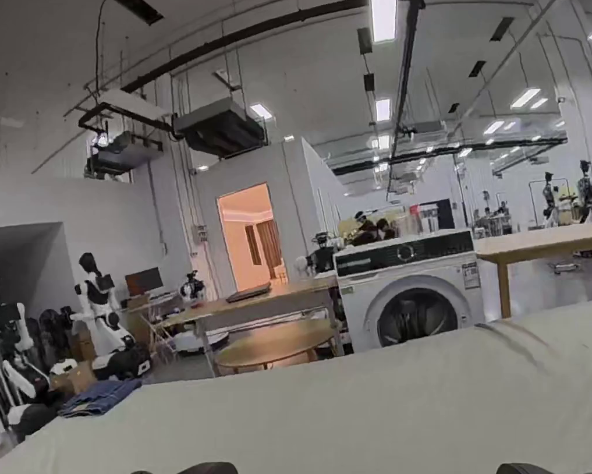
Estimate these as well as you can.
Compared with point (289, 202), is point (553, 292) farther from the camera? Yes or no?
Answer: no
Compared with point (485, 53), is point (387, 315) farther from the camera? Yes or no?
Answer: no
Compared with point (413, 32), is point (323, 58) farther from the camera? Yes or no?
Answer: yes
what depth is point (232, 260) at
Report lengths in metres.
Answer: 6.81
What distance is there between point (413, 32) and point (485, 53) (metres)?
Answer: 4.88
